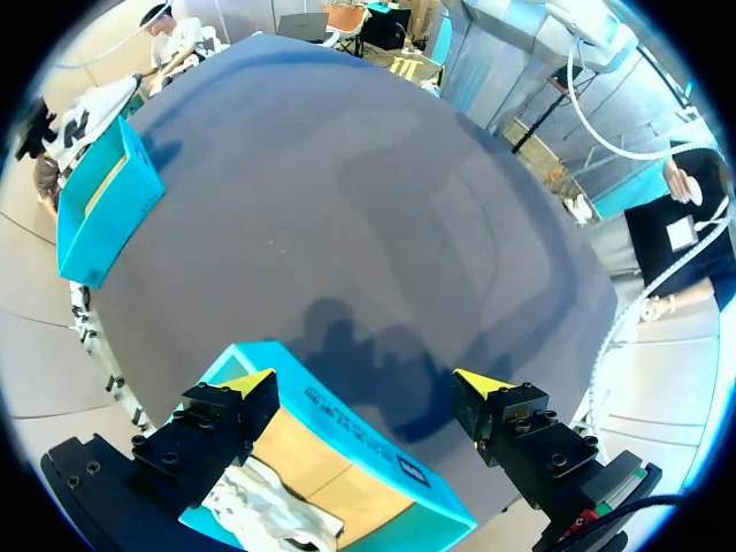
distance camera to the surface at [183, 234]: 35.1 centimetres
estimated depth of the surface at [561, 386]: 35.1 centimetres
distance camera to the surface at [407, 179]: 40.7 centimetres
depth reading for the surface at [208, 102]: 42.9 centimetres
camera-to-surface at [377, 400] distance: 32.6 centimetres
